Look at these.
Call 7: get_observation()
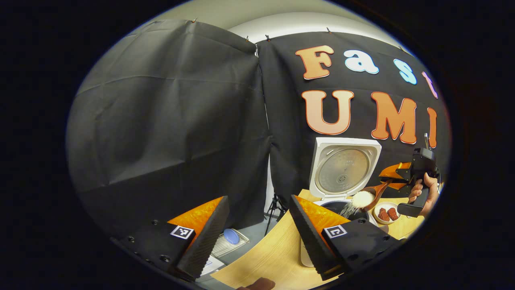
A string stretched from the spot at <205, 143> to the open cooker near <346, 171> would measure 59.8 cm.
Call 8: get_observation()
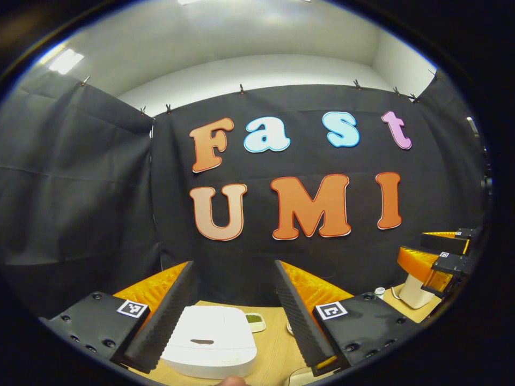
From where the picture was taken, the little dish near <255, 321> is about 52.7 cm away.
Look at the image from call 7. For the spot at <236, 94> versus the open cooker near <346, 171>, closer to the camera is the open cooker near <346, 171>.
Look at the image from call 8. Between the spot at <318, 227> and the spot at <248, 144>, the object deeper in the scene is the spot at <248, 144>.
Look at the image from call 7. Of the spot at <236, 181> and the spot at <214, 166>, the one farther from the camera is the spot at <236, 181>.
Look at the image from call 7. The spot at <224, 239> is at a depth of 86.5 cm.
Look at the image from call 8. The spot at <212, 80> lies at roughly 114.3 cm from the camera.
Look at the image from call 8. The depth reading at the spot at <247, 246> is 78.0 cm.
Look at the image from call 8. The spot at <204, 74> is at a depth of 116.5 cm.
